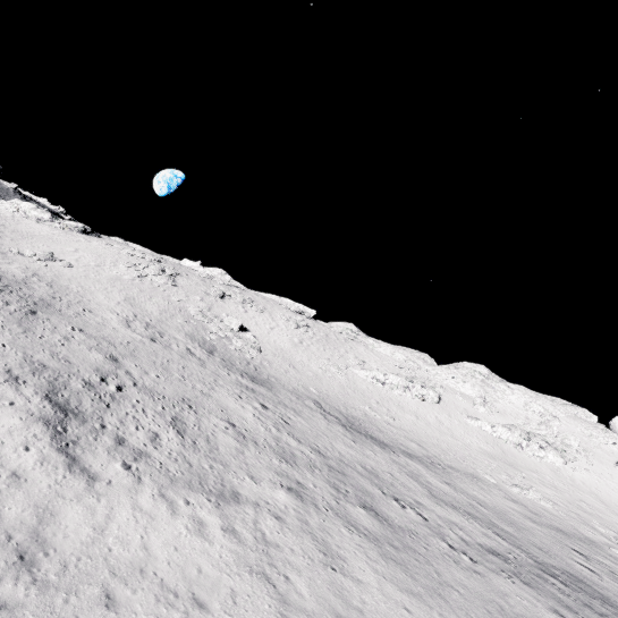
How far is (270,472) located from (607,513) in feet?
125

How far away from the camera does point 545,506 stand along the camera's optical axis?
3262 cm

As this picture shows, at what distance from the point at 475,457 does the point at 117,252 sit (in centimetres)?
5422

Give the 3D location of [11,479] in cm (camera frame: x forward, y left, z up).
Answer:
(1096, 865, -497)

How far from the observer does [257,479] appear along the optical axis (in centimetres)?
1623

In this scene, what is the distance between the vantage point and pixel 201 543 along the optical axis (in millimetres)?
11407

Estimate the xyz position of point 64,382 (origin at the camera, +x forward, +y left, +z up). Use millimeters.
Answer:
(17213, 11307, -3429)

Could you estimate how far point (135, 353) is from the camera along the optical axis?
25.1 m

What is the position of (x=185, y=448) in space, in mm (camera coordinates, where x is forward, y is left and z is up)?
(16383, 5443, -6191)

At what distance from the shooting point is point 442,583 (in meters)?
13.6

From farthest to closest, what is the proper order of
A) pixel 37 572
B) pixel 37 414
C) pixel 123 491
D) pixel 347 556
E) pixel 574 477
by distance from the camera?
pixel 574 477, pixel 37 414, pixel 347 556, pixel 123 491, pixel 37 572

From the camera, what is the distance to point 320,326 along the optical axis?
62.0 metres

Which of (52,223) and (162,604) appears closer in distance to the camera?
(162,604)

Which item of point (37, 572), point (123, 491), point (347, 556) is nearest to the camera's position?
point (37, 572)

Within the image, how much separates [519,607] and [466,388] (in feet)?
157

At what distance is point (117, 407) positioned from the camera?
56.7 feet

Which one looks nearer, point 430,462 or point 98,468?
point 98,468

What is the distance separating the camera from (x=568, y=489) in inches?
1488

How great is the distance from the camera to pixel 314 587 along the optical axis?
11200 mm

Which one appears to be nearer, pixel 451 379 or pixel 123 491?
pixel 123 491

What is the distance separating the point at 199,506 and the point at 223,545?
1923mm

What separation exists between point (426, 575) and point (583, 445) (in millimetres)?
48946

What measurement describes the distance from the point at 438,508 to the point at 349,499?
6.84 m
